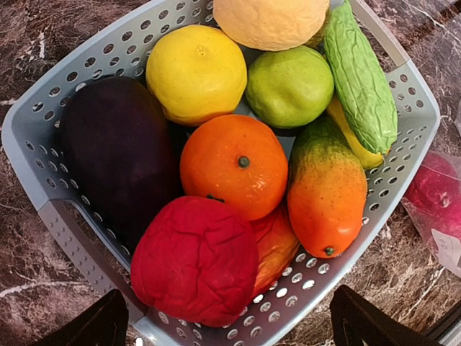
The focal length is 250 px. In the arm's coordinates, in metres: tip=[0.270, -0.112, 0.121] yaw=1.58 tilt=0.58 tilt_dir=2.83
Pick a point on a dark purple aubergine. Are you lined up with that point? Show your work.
Dark purple aubergine: at (122, 158)
Going straight down, the gripper lands at: (227, 300)
Offset right in the picture ≈ -0.051 m
Offset up in the picture ≈ 0.067 m
Picture right, in the arm's axes = (cos(yaw), sin(yaw)) = (cos(1.58), sin(1.58)) = (-0.009, 1.000)
Picture up, in the arm's axes = (-sin(yaw), cos(yaw)) = (-1.000, -0.009)
Move = offset right × picture right + offset up × picture up = -0.051 × (-0.009, 1.000) + 0.067 × (-1.000, -0.009) = (-0.067, -0.052) m
Goal = tip + move = (0.270, -0.112) + (-0.067, -0.052) = (0.203, -0.164) m
Length of the move = √((-0.067)² + (-0.052)²) = 0.085 m
Lined up (within 0.02 m)? 0.085 ≥ 0.02, so no
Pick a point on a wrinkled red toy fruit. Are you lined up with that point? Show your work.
Wrinkled red toy fruit: at (194, 264)
Going straight down, the gripper lands at: (227, 300)
Offset right in the picture ≈ -0.014 m
Offset up in the picture ≈ 0.017 m
Picture right, in the arm's axes = (cos(yaw), sin(yaw)) = (cos(1.58), sin(1.58)) = (-0.009, 1.000)
Picture up, in the arm's axes = (-sin(yaw), cos(yaw)) = (-1.000, -0.009)
Move = offset right × picture right + offset up × picture up = -0.014 × (-0.009, 1.000) + 0.017 × (-1.000, -0.009) = (-0.017, -0.014) m
Goal = tip + move = (0.270, -0.112) + (-0.017, -0.014) = (0.253, -0.126) m
Length of the move = √((-0.017)² + (-0.014)²) = 0.022 m
Lined up (within 0.02 m)? 0.022 ≥ 0.02, so no
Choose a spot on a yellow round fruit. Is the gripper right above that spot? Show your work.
Yellow round fruit: at (196, 71)
Going straight down, the gripper lands at: (227, 300)
Offset right in the picture ≈ -0.011 m
Offset up in the picture ≈ 0.121 m
Picture right, in the arm's axes = (cos(yaw), sin(yaw)) = (cos(1.58), sin(1.58)) = (-0.009, 1.000)
Picture up, in the arm's axes = (-sin(yaw), cos(yaw)) = (-1.000, -0.009)
Move = offset right × picture right + offset up × picture up = -0.011 × (-0.009, 1.000) + 0.121 × (-1.000, -0.009) = (-0.121, -0.012) m
Goal = tip + move = (0.270, -0.112) + (-0.121, -0.012) = (0.149, -0.124) m
Length of the move = √((-0.121)² + (-0.012)²) = 0.122 m
Lined up (within 0.02 m)? 0.122 ≥ 0.02, so no
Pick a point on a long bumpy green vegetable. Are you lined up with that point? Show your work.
Long bumpy green vegetable: at (362, 88)
Going straight down, the gripper lands at: (227, 300)
Offset right in the picture ≈ 0.099 m
Offset up in the picture ≈ 0.116 m
Picture right, in the arm's axes = (cos(yaw), sin(yaw)) = (cos(1.58), sin(1.58)) = (-0.009, 1.000)
Picture up, in the arm's axes = (-sin(yaw), cos(yaw)) = (-1.000, -0.009)
Move = offset right × picture right + offset up × picture up = 0.099 × (-0.009, 1.000) + 0.116 × (-1.000, -0.009) = (-0.117, 0.098) m
Goal = tip + move = (0.270, -0.112) + (-0.117, 0.098) = (0.153, -0.014) m
Length of the move = √((-0.117)² + 0.098²) = 0.153 m
Lined up (within 0.02 m)? 0.153 ≥ 0.02, so no
